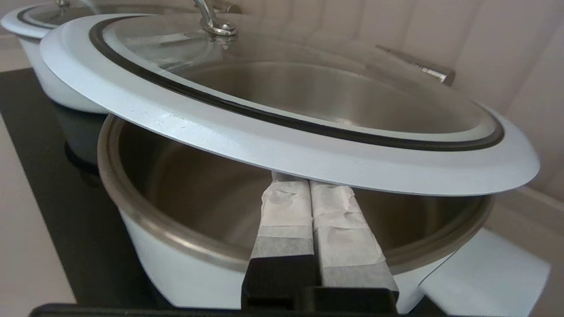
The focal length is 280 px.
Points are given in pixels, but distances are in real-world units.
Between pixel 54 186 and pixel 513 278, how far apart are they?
0.425 meters

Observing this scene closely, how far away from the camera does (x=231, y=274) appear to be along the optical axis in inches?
5.28

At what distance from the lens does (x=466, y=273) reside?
169mm

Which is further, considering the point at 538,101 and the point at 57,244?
the point at 538,101

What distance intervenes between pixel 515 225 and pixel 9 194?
0.580 meters

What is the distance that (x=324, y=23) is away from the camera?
488 mm

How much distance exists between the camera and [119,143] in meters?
0.183

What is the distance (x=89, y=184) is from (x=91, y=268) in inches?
4.61

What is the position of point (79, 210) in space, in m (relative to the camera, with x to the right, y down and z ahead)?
(-0.212, 0.053, 0.290)

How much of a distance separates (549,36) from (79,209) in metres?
0.528

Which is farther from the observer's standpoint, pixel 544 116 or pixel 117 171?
pixel 544 116

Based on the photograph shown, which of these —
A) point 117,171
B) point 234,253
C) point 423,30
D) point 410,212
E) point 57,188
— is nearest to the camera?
point 234,253

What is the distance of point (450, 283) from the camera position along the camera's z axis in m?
0.167

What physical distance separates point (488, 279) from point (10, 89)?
0.719 metres

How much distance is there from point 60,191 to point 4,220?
0.051 m

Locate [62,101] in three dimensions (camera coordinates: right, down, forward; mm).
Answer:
(-331, -86, 418)

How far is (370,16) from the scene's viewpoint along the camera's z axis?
1.405 feet

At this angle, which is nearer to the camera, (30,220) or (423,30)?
(30,220)

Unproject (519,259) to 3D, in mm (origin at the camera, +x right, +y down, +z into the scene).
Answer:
(146, 63, 174)

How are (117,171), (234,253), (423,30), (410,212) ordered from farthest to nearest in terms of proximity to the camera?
(423,30) > (410,212) > (117,171) > (234,253)

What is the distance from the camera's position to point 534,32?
30.5 cm

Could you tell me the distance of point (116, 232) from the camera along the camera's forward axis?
10.69 inches

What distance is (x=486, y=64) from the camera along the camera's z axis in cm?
34.5
